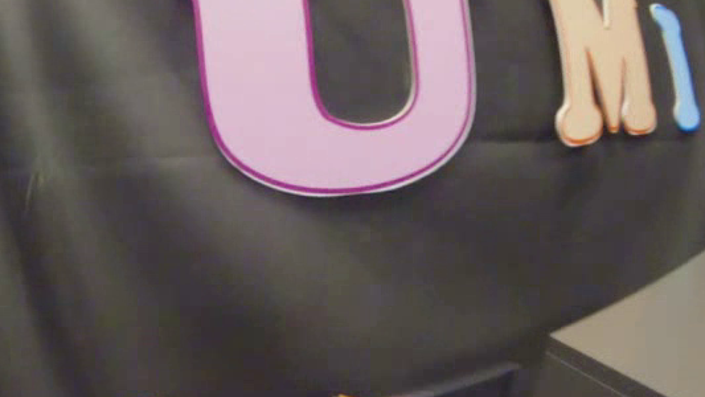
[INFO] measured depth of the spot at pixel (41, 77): 0.305 m
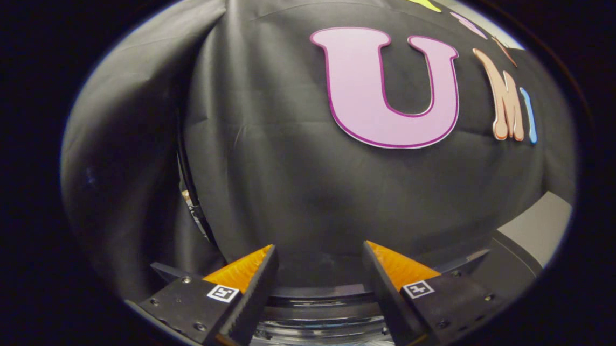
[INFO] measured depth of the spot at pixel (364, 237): 0.341 m
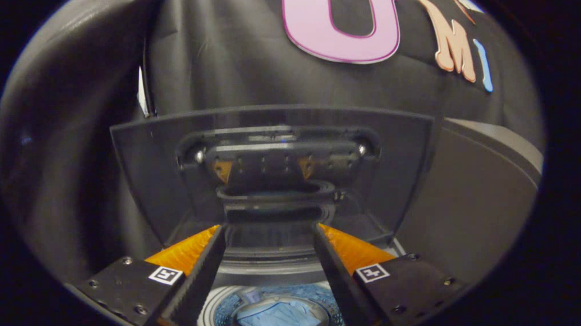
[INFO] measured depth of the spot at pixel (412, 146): 0.185 m
